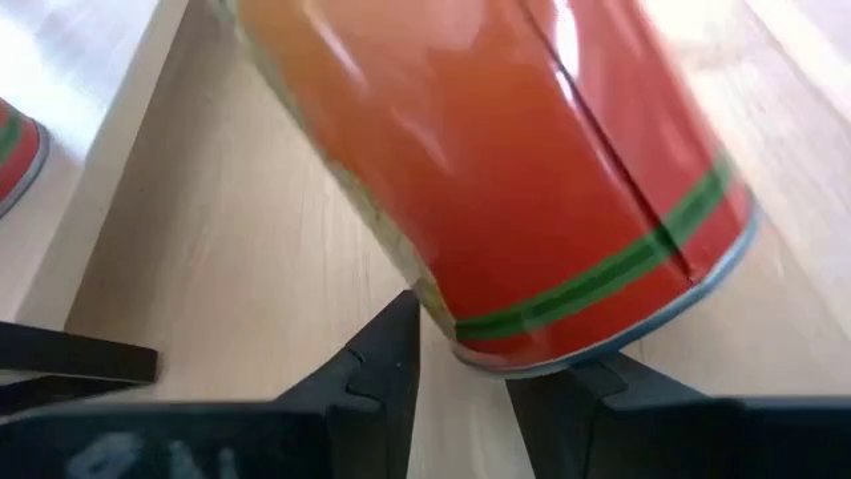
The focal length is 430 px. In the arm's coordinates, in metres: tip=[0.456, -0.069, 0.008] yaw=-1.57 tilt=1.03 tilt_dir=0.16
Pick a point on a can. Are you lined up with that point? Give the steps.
Can: at (521, 151)
Spot straight below the gripper: (479, 336)
Offset right in the image ~ 0.018 m
Offset up in the image ~ -0.003 m
Image right, in the arm's axes = (cos(yaw), sin(yaw)) = (cos(-1.57), sin(-1.57)) = (0.001, -1.000)
Image up, in the arm's axes = (-sin(yaw), cos(yaw)) = (1.000, 0.001)
Move = offset right * image right + offset up * image up = 0.018 * (0.001, -1.000) + (-0.003) * (1.000, 0.001) = (-0.003, -0.018) m
Goal = tip + move = (0.456, -0.069) + (-0.003, -0.018) = (0.453, -0.087) m
Length of the move = sqrt((-0.003)**2 + (-0.018)**2) = 0.018 m
Lined up (within 0.02 m)? 0.018 < 0.02, so yes
